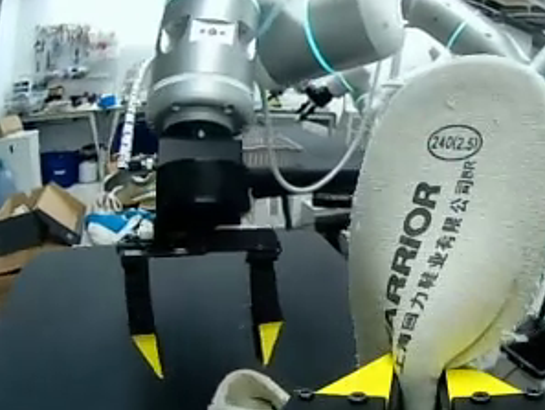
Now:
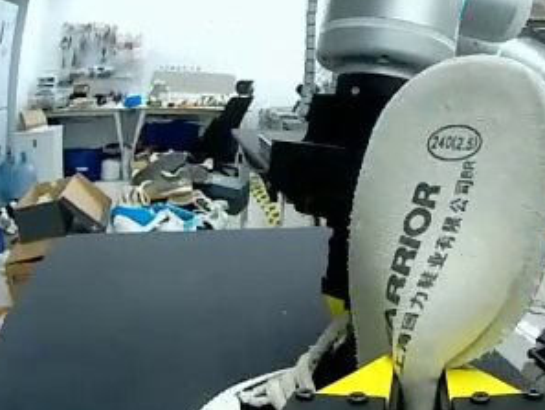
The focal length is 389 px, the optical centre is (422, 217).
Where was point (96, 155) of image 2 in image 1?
[73, 157]
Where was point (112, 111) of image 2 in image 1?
[88, 112]
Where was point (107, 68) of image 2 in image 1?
[81, 69]
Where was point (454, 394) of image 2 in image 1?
on the gripper
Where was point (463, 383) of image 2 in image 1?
on the gripper
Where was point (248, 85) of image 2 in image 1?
hidden
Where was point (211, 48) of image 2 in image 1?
hidden
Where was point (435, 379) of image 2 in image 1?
on the gripper
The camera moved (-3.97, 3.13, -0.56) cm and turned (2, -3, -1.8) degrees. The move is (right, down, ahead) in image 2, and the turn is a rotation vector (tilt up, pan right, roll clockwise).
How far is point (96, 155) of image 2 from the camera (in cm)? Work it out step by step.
Same point in image 1: (73, 157)
Lens distortion: too large to triangulate
Depth ≈ 298.2 cm
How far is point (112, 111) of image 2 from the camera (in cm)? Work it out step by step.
Same point in image 1: (88, 112)
Lens distortion: too large to triangulate
Depth ≈ 313.7 cm
